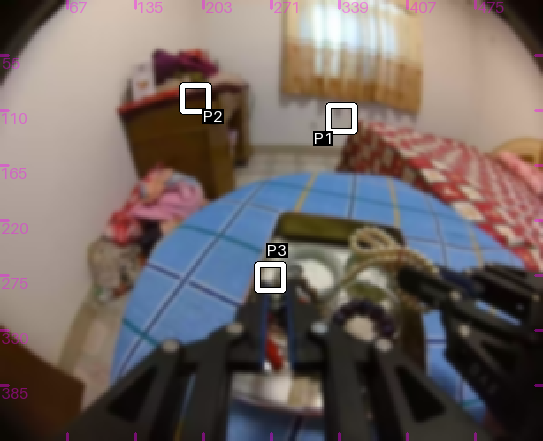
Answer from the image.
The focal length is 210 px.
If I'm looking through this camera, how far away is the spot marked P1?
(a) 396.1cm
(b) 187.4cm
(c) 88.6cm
(b)
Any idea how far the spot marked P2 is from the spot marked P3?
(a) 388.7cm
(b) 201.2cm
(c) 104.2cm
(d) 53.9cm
(c)
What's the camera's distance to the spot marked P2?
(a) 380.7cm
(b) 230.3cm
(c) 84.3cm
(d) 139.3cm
(c)
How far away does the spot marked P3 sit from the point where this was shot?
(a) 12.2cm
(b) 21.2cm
(b)
